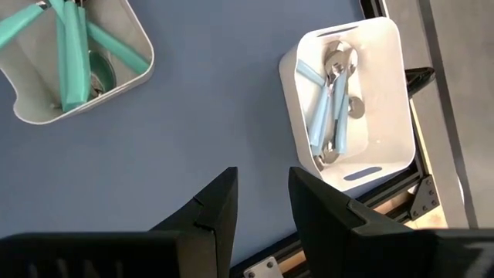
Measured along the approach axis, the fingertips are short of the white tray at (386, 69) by twenty-five centimetres.
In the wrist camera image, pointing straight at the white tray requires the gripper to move up.
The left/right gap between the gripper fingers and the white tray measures eighteen centimetres right.
